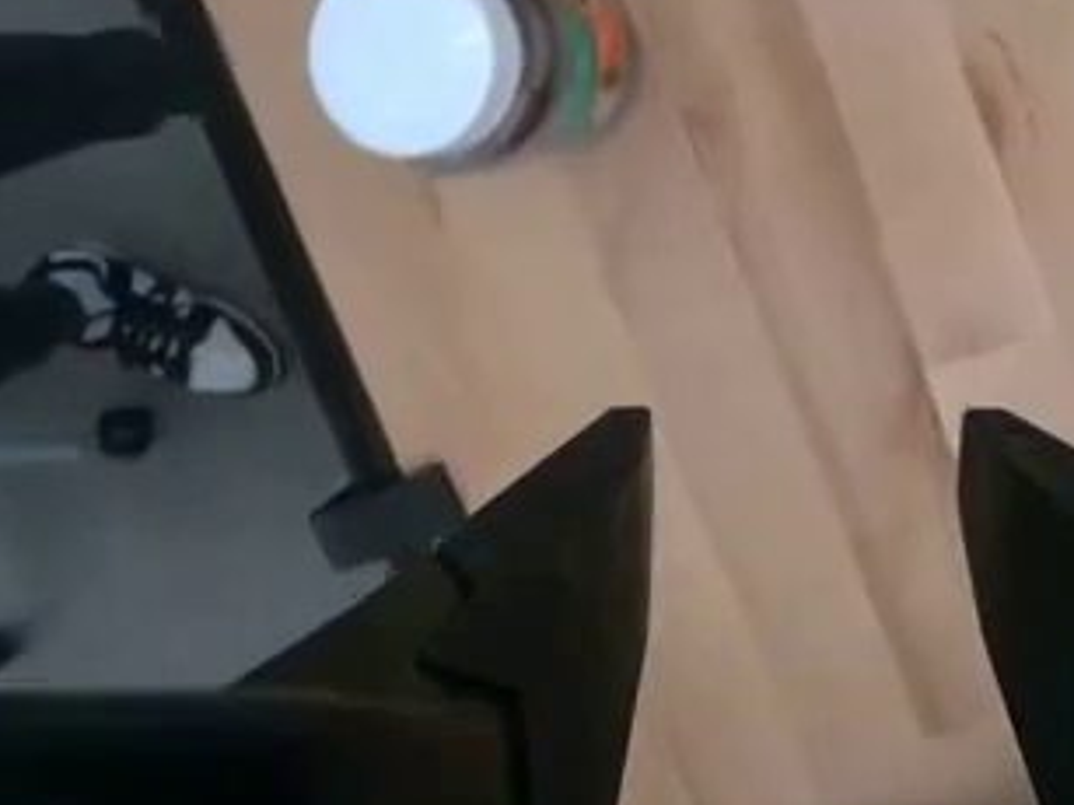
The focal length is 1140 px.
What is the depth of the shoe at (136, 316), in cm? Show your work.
Actual size: about 32.0 cm
Edge pixels: (32, 272), (280, 378)
Apparent size = sqrt((280 - 32)^2 + (378 - 272)^2) = 270 px
Distance = focal length * actual size / apparent size = 1140 * 32.0 / 270 = 135.1 cm
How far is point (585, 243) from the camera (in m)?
0.40
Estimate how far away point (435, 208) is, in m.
0.41
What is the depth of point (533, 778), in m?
0.06
